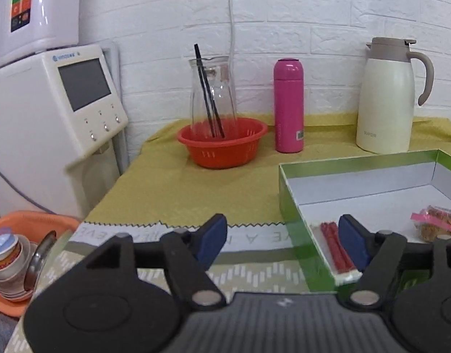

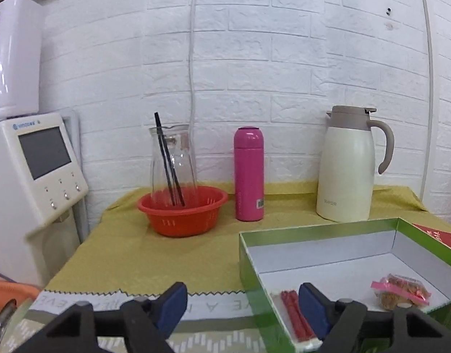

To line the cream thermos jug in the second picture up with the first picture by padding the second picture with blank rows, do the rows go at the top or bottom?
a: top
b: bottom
b
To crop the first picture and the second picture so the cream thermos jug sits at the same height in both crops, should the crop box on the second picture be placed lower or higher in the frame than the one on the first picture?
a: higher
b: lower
b
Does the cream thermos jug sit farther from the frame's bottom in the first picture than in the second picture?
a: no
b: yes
b
